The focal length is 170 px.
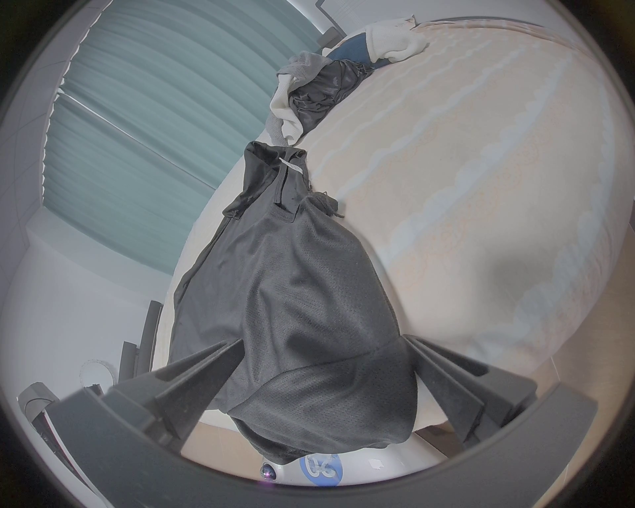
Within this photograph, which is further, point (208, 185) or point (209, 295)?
point (208, 185)

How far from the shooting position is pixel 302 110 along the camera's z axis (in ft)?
0.917

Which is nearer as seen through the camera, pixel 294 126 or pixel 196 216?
pixel 294 126

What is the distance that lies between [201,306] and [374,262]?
33.8 cm

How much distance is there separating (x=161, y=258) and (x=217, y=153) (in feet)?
5.459

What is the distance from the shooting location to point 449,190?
0.087 m

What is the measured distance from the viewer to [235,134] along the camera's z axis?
1.219 m

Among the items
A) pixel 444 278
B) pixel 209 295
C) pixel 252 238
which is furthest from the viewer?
pixel 209 295

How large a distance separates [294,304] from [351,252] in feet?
0.191

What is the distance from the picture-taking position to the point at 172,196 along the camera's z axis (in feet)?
4.536

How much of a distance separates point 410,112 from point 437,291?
18.7 centimetres

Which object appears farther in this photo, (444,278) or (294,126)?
(294,126)

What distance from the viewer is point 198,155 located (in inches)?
48.28

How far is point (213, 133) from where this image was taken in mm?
1143

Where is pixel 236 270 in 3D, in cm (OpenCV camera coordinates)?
(-11.6, 2.4, 23.3)

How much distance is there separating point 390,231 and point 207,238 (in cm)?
60.6

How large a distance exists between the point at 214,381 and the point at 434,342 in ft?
0.345

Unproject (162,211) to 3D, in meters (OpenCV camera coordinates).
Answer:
(-1.685, -0.468, 1.441)

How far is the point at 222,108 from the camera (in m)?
1.030

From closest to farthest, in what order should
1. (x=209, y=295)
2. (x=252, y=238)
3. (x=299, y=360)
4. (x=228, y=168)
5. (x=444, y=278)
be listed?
(x=444, y=278), (x=299, y=360), (x=252, y=238), (x=209, y=295), (x=228, y=168)

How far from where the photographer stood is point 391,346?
7.7 cm

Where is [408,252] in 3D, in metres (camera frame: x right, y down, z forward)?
(0.053, -0.001, 0.092)

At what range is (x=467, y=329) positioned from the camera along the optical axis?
5.9cm
